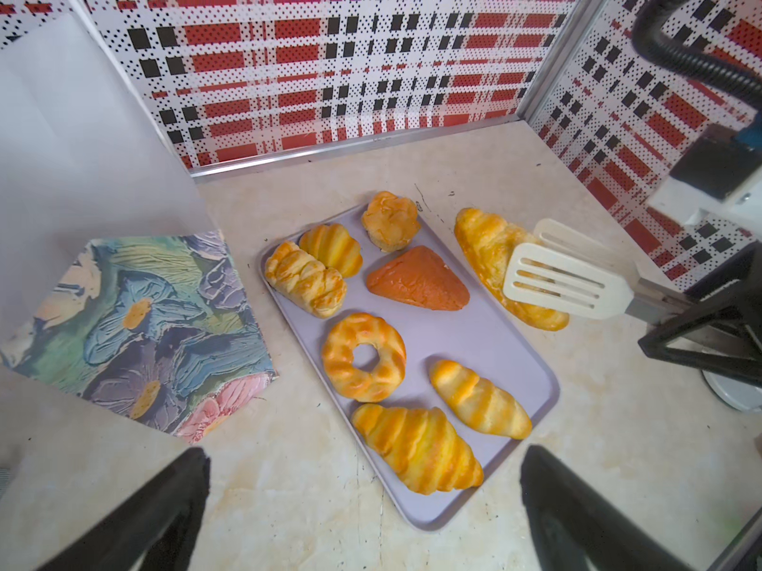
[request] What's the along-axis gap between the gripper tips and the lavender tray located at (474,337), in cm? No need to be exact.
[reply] Around 31 centimeters forward.
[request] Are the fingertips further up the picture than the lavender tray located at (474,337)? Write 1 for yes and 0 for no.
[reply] 0.
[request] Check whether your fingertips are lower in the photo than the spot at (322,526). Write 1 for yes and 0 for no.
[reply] 0.
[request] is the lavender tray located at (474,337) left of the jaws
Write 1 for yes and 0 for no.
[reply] 0
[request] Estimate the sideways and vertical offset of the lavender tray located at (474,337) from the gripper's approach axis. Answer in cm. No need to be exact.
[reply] You'd move 16 centimeters right and 18 centimeters down.
